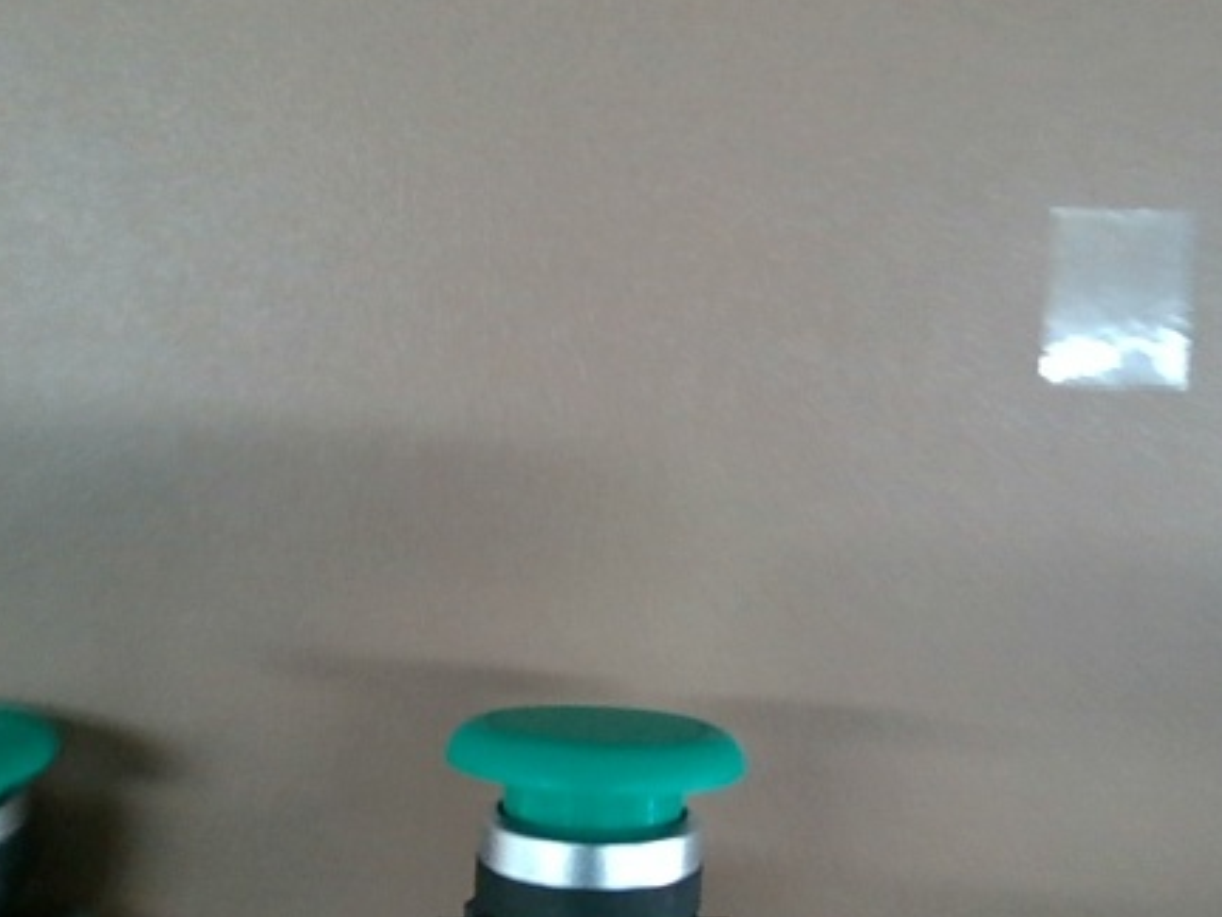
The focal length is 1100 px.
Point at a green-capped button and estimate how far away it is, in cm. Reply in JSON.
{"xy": [589, 771], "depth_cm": 13.4}
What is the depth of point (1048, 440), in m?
0.19
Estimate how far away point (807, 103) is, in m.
0.18
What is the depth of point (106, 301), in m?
0.19
